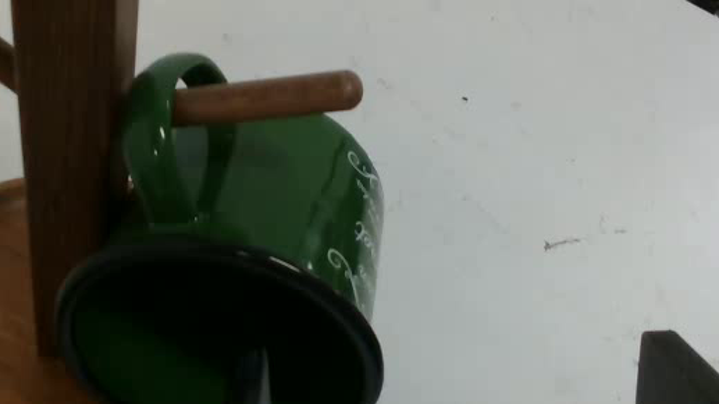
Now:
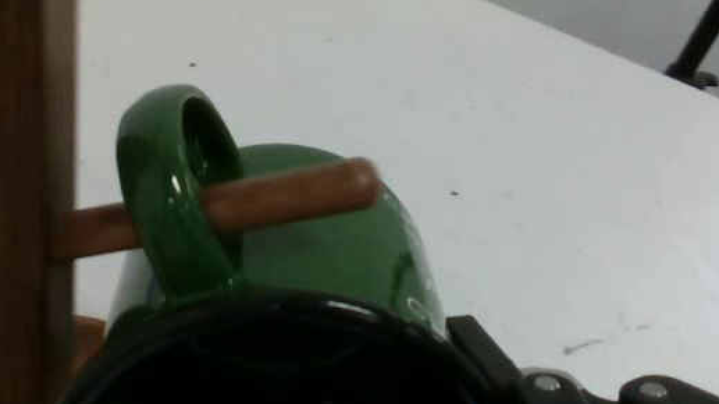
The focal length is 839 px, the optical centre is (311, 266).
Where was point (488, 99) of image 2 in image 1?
[512, 10]
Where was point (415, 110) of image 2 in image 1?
[440, 16]
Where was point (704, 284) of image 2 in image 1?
[684, 197]
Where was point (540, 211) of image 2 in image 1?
[543, 119]
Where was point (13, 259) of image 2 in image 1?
[86, 129]
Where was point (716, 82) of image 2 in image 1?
out of view
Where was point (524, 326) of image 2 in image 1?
[512, 222]
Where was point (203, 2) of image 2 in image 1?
out of view
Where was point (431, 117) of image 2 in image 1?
[455, 24]
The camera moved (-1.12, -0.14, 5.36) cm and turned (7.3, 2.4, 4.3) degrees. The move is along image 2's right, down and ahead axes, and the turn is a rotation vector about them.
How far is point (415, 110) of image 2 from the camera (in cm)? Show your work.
Match in image 1: (440, 16)
Lens distortion: small
Corrected for the turn = (440, 16) rotated by (-7.3, -2.4, -4.3) degrees = (386, 122)
Disparity in x = 386 − 415 = -29 px
Pixels from centre = 386 − 311 = 75 px
Depth = (focal length × move right − pixels from centre × move ahead) / disparity = (839 × (-1.12) − 75 × 5.36) / (-29) = (-939.68 − 402) / (-29) = -1341.68 / (-29) = 46.3 cm
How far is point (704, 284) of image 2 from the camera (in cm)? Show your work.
Match in image 1: (684, 197)
Lens distortion: small
Corrected for the turn = (684, 197) rotated by (-7.3, -2.4, -4.3) degrees = (639, 278)
Disparity in x = 639 − 704 = -65 px
Pixels from centre = 639 − 311 = 328 px
Depth = (focal length × move right − pixels from centre × move ahead) / disparity = (839 × (-1.12) − 328 × 5.36) / (-65) = (-939.68 − 1758.08) / (-65) = -2697.76 / (-65) = 41.5 cm
